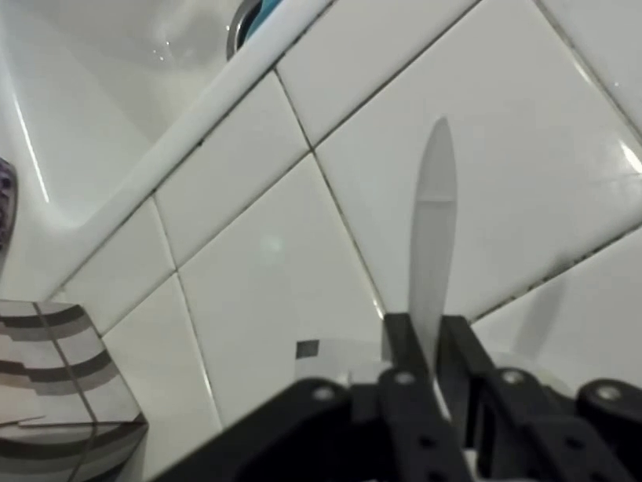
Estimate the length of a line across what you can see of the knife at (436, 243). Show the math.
True size ≈ 1.3 cm
Opposite edges: (410, 241), (454, 246)
Apparent size = √((454 − 410)² + (246 − 241)²) = 44 px
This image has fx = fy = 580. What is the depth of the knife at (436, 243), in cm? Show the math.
Distance from the camera = focal length × true size / apparent size = 580 × 1.3 / 44 = 17.1 cm
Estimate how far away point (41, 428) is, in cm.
28.9
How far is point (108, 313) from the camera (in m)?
0.374
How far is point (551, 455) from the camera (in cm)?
9.3
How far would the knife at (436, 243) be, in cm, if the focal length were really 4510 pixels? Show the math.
Distance from the camera = focal length × true size / apparent size = 4510 × 1.3 / 44 = 133.2 cm
